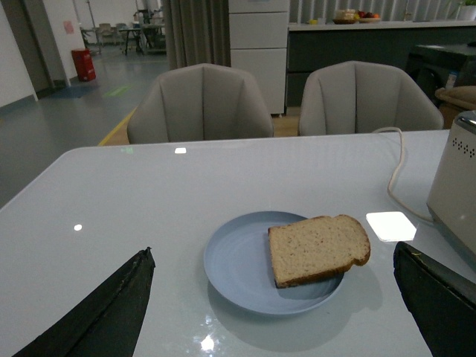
From the viewpoint of someone looking out from the camera, is the bread at [313, 249] on their left or right?

right

If the image gets a direction arrow showing which way the bread at [313, 249] must move to reach the gripper, does it point right or left?

left

